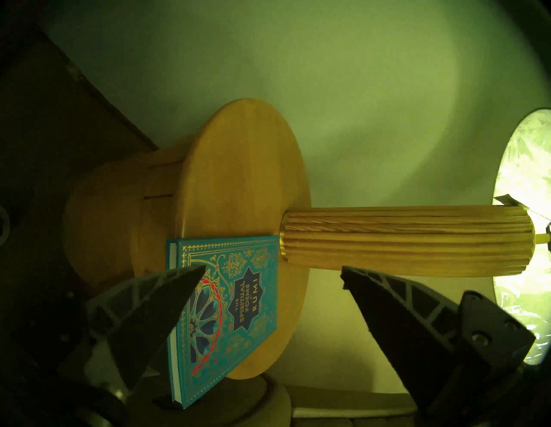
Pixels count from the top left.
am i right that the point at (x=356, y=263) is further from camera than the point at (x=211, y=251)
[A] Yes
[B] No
A
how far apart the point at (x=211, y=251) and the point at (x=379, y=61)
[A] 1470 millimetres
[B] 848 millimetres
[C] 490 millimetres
C
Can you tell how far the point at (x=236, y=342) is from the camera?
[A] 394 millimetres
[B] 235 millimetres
B
